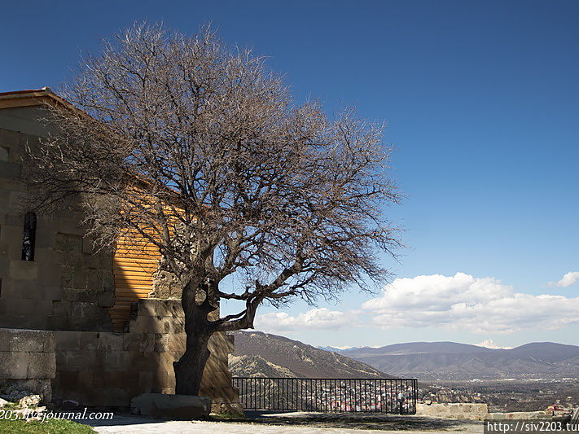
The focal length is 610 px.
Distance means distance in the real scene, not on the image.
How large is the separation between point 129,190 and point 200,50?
4.37 m

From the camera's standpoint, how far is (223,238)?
1519cm

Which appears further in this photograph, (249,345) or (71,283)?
(249,345)

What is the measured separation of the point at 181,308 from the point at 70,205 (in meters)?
4.70

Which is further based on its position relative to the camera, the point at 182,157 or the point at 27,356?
the point at 182,157

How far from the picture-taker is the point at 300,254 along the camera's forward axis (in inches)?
618

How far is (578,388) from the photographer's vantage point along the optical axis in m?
56.2

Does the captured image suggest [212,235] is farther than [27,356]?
Yes

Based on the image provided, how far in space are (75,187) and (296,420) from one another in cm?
878

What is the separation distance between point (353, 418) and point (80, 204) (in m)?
10.4

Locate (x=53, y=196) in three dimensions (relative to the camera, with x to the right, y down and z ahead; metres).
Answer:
(-6.79, -0.59, 17.53)

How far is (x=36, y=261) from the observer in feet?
59.9

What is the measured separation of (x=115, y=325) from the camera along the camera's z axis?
19.3 m

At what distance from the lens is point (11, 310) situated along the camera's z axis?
17422 millimetres

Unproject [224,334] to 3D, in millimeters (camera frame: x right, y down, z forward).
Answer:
(-2231, 4017, 20803)

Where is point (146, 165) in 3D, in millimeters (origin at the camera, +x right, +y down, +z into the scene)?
(-3694, -1331, 15778)

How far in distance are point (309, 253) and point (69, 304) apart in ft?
26.8

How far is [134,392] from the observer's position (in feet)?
60.3

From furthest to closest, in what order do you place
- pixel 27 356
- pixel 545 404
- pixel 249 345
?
pixel 249 345
pixel 545 404
pixel 27 356

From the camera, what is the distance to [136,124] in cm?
1560

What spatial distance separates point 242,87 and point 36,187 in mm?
6865

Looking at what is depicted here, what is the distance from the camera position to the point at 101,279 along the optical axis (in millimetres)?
19423

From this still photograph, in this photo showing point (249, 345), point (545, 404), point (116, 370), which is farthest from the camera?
point (249, 345)
